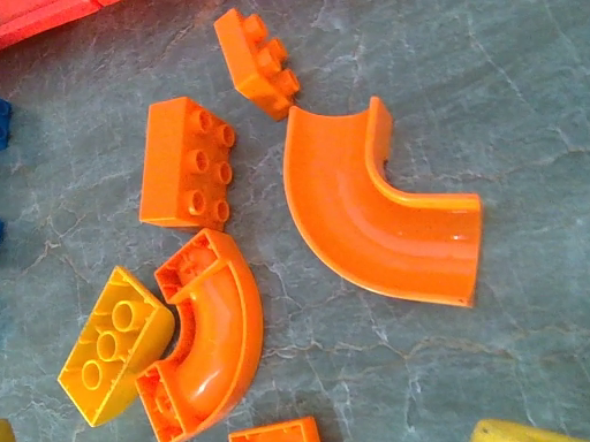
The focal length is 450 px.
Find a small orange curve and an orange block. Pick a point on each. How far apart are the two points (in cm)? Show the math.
Small orange curve: pixel (401, 244), depth ≈ 14.2 cm
Orange block: pixel (186, 181), depth ≈ 17.2 cm
Gap in the image plane ≈ 7.6 cm
Depth gap = 17.2 - 14.2 = 3.0 cm
Straight-line distance = √(gap in the image plane² + depth gap²) = √(7.6² + 3.0²) = 8.2 cm
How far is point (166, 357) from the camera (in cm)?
20.5
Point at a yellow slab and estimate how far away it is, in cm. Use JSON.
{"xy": [129, 327], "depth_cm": 18.9}
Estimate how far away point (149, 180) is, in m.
0.177
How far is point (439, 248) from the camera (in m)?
0.138
